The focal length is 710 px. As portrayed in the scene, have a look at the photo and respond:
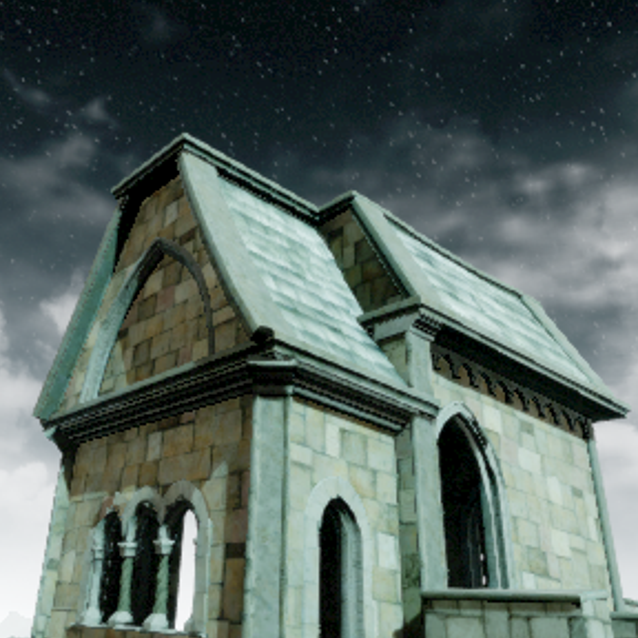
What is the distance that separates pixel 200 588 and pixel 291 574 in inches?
52.1

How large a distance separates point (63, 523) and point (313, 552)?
5574 millimetres

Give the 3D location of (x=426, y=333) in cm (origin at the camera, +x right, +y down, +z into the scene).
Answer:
(163, 24, 1236)

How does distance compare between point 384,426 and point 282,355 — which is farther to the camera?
point 384,426

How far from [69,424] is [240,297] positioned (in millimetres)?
5394

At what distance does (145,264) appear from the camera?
13.1m

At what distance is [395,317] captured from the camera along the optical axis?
12.4m

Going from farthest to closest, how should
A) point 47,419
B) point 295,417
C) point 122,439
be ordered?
point 47,419, point 122,439, point 295,417

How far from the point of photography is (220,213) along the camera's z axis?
1171 centimetres

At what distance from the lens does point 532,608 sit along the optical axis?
9.16m

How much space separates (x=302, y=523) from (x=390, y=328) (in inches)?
155

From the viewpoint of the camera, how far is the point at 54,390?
44.2ft

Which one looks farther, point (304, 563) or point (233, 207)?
point (233, 207)

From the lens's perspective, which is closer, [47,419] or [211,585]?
[211,585]

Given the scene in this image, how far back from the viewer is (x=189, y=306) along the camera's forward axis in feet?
39.4

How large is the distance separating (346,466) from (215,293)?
3.20 metres

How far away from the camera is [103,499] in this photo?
12.0 m

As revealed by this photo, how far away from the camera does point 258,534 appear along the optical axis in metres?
9.07

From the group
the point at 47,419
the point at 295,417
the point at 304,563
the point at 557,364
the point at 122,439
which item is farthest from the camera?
the point at 557,364

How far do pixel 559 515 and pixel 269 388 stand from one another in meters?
7.49

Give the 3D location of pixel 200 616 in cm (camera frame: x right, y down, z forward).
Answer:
(-163, 394, 943)

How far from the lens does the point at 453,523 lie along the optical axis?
1745 cm

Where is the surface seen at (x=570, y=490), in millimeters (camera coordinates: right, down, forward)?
(4613, 3310, 15294)
